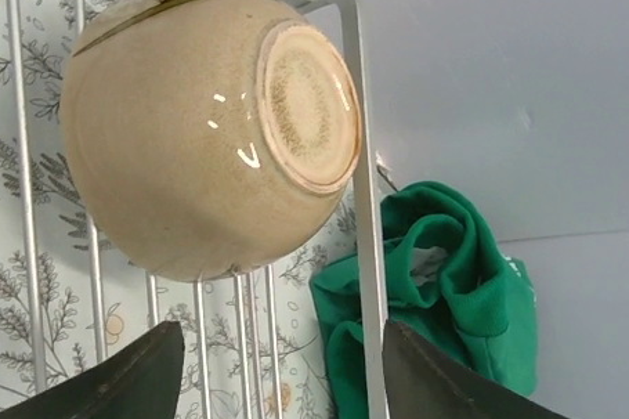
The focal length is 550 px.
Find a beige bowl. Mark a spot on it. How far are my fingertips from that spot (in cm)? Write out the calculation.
Where the fingertips would meet: at (281, 333), depth ≈ 14.9 cm
Beige bowl: at (210, 112), depth ≈ 15.8 cm
Ahead = object depth - fingertip depth = 15.8 - 14.9 = 0.9 cm
Right of the fingertips ≈ -2.1 cm
Down from the fingertips ≈ -6.3 cm
Distance = sqrt(ahead^2 + right^2 + down^2) = sqrt(0.9^2 + (-2.1)^2 + (-6.3)^2) = 6.7 cm
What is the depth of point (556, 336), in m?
0.494
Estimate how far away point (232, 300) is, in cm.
30.7
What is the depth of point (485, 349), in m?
0.338
